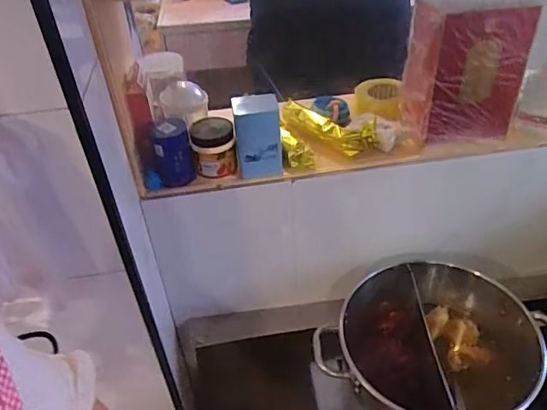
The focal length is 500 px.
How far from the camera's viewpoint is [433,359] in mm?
980

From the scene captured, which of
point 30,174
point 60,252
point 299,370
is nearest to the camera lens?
point 30,174

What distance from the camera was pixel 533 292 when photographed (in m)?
1.130

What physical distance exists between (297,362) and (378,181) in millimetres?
457

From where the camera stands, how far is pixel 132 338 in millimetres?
1184

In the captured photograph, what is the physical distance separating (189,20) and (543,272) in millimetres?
1122

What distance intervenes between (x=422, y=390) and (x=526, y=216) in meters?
0.408

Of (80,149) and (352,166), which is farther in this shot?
(352,166)

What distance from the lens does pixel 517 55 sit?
80.8 centimetres

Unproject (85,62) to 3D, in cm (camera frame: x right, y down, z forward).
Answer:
(-25.8, -19.4, 68.4)

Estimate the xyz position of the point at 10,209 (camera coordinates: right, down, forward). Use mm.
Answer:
(-299, 5, 570)

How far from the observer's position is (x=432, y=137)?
88.8 centimetres

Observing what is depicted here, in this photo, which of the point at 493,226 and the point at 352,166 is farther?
the point at 493,226

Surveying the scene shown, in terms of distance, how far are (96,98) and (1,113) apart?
0.183 metres

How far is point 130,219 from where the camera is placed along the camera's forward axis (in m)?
0.834

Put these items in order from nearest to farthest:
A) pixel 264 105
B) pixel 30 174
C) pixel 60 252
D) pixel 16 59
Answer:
pixel 16 59
pixel 30 174
pixel 60 252
pixel 264 105

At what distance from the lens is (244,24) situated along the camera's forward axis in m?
1.354

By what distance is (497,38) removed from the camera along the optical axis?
0.779m

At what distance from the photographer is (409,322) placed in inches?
40.27

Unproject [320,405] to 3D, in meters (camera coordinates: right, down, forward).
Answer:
(0.103, 0.434, 1.084)

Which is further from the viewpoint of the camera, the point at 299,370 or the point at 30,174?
the point at 299,370

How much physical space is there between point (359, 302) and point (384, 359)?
0.140 m

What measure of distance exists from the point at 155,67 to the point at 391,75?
49.6cm
